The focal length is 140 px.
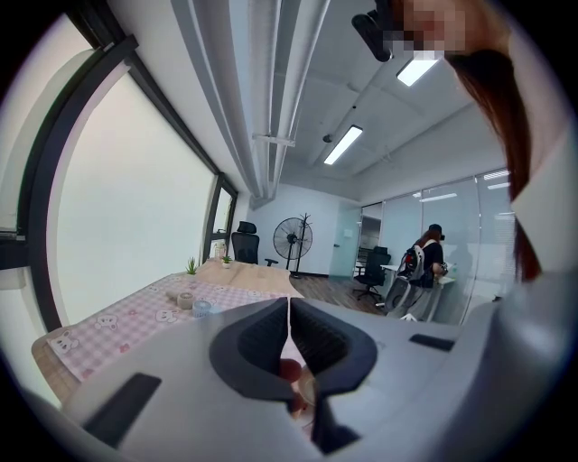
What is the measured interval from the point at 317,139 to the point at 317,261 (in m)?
3.214

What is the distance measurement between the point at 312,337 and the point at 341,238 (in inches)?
166.89

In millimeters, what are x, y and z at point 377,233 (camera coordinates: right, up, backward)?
(2553, -62, -3462)

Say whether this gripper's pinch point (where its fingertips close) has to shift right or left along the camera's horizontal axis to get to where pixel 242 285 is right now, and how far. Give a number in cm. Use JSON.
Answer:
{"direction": "left", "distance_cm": 28.6}

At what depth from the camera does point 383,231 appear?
3094 mm

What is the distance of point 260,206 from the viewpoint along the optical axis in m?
3.635

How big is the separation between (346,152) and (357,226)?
7.383ft

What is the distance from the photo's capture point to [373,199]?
3.548 metres

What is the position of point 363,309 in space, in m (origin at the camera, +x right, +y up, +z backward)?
(1.429, -1.481, -2.182)

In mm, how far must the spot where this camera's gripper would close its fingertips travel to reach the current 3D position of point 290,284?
905

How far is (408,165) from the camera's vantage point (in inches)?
89.04

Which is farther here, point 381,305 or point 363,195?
point 363,195

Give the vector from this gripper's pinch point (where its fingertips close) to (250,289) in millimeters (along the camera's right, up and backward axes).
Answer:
(-226, -287, -637)

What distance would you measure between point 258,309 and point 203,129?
1304 mm

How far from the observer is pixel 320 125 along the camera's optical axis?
2362 mm

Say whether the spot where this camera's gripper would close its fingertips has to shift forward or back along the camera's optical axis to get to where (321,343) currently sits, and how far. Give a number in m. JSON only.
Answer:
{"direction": "back", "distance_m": 0.043}

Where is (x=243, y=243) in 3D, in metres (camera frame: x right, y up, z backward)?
(-0.695, -0.189, -2.063)

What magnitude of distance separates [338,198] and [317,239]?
1439 millimetres

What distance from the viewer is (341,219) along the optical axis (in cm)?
401.2

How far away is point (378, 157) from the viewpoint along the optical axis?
9.498 ft

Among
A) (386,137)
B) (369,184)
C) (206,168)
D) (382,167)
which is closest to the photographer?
(206,168)

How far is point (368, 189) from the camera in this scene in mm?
3745

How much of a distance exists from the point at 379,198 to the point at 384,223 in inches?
27.58

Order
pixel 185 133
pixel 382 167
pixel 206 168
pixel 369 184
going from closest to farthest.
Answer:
1. pixel 185 133
2. pixel 206 168
3. pixel 382 167
4. pixel 369 184

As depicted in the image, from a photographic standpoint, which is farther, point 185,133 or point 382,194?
point 382,194

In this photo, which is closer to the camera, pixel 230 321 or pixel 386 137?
pixel 230 321

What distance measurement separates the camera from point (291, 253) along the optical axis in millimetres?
2723
